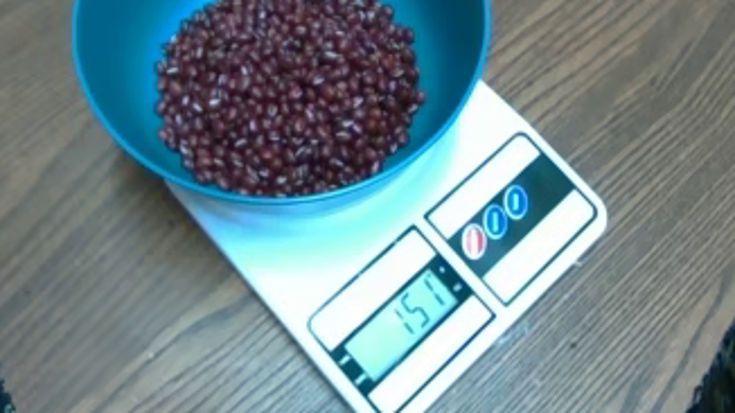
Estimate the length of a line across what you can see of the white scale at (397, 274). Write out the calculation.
Actual span ≈ 15.0 cm
Edge pixels: (279, 316), (515, 114)
Span in pixels = sqrt((515 - 279)^2 + (316 - 114)^2) = 311 px
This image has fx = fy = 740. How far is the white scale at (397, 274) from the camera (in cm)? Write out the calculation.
Depth = focal length * actual span / span in pixels = 740 * 15.0 / 311 = 35.7 cm
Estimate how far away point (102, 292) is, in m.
0.345
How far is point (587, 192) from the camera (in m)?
0.354
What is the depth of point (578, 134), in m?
0.387
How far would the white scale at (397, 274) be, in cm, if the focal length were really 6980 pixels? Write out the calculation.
Depth = focal length * actual span / span in pixels = 6980 * 15.0 / 311 = 336.7 cm
